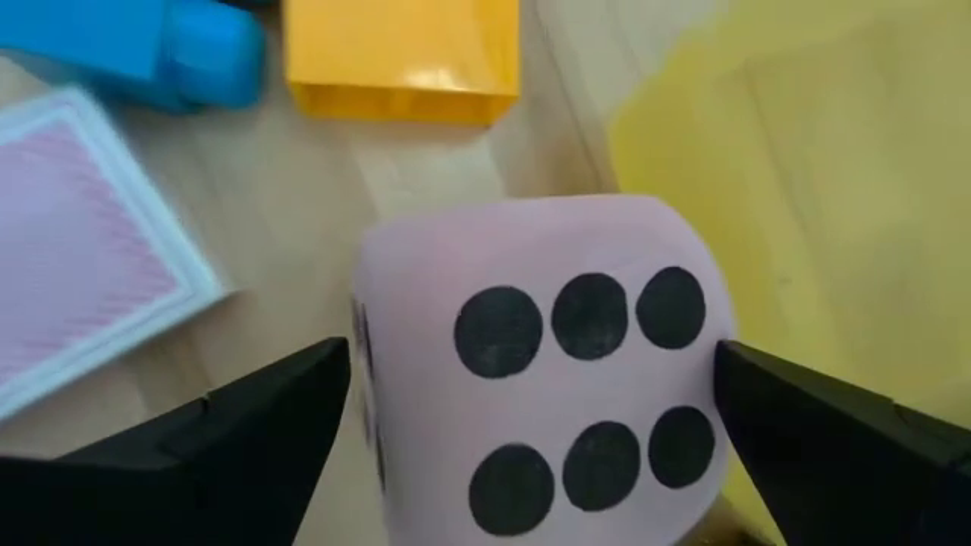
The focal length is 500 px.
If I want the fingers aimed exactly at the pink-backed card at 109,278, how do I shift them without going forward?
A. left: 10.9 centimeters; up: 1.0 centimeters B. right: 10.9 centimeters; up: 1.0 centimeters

A. left: 10.9 centimeters; up: 1.0 centimeters

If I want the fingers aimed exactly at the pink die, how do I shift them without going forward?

right: 0.1 centimeters; up: 1.7 centimeters

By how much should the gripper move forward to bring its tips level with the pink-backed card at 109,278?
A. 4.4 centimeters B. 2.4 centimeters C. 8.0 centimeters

B. 2.4 centimeters

